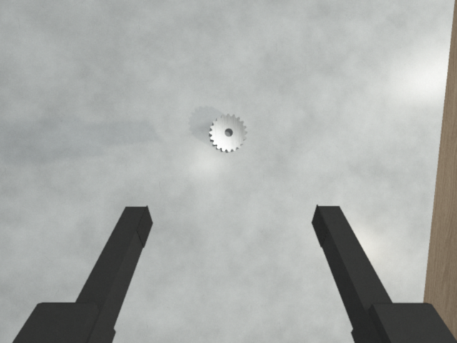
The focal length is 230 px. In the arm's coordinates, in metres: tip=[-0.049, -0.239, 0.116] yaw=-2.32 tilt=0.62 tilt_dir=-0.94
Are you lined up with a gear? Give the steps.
Gear: at (231, 128)
Going straight down, the gripper lands at: (218, 193)
Gap right in the image ≈ 0.013 m
Gap up in the image ≈ 0.072 m
Image right, in the arm's axes = (cos(yaw), sin(yaw)) = (cos(-2.32), sin(-2.32)) = (-0.681, -0.732)
Image up, in the arm's axes = (-sin(yaw), cos(yaw)) = (0.732, -0.681)
Move = gap right × image right + gap up × image up = 0.013 × (-0.681, -0.732) + 0.072 × (0.732, -0.681) = (0.044, -0.059) m
Target = tip + move = (-0.049, -0.239) + (0.044, -0.059) = (-0.005, -0.298) m
Length of the move = √(0.044² + (-0.059)²) = 0.074 m
Lined up (within 0.02 m)? 0.074 ≥ 0.02, so no
